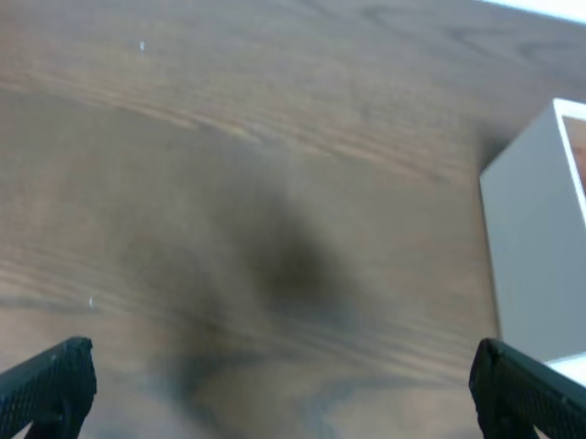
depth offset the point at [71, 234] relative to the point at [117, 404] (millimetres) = 49
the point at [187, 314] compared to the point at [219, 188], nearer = point at [187, 314]
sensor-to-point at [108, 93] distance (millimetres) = 367
